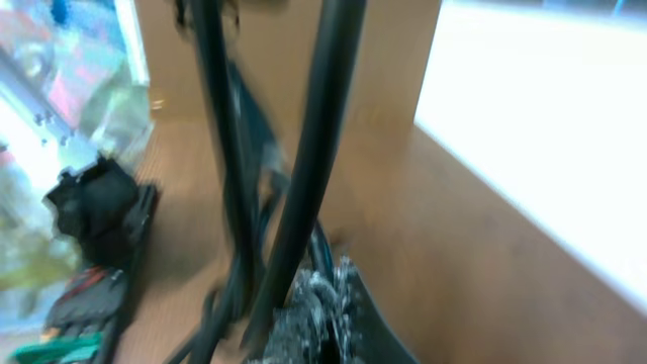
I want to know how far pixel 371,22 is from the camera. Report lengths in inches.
About 36.4 inches
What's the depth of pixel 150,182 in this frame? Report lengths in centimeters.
About 67.8 centimeters
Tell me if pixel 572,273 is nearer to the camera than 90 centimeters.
Yes
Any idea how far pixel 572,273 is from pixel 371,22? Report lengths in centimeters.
About 76.5 centimeters
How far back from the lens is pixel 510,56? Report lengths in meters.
About 0.722 meters
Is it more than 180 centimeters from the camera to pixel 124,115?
No
